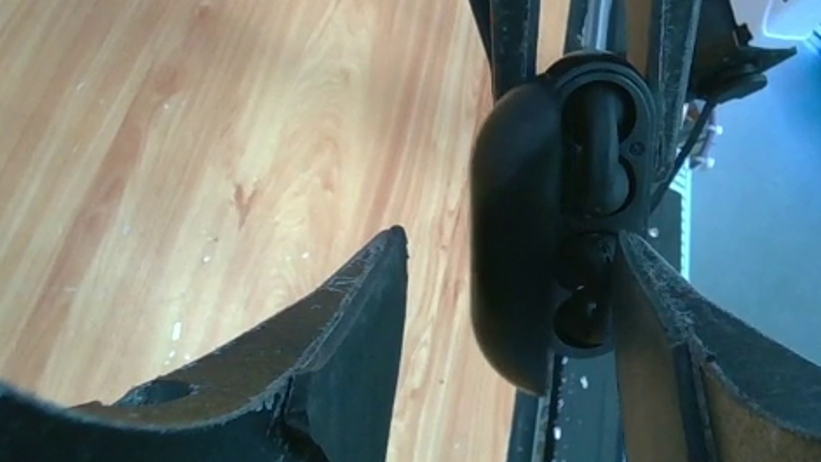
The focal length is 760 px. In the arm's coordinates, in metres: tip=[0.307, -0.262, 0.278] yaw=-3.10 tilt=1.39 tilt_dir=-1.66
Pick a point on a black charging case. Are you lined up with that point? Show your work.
Black charging case: at (548, 236)
Spot straight below the gripper: (508, 245)
Gap right in the image ≈ -0.002 m
Gap up in the image ≈ -0.003 m
Image right, in the arm's axes = (cos(yaw), sin(yaw)) = (cos(-3.10), sin(-3.10)) = (-0.999, -0.042)
Image up, in the arm's axes = (-sin(yaw), cos(yaw)) = (0.042, -0.999)
Move = gap right * image right + gap up * image up = -0.002 * (-0.999, -0.042) + (-0.003) * (0.042, -0.999) = (0.002, 0.003) m
Goal = tip + move = (0.307, -0.262) + (0.002, 0.003) = (0.309, -0.259) m
Distance to move = sqrt(0.002^2 + 0.003^2) = 0.004 m
Lined up (within 0.02 m)? 0.004 < 0.02, so yes
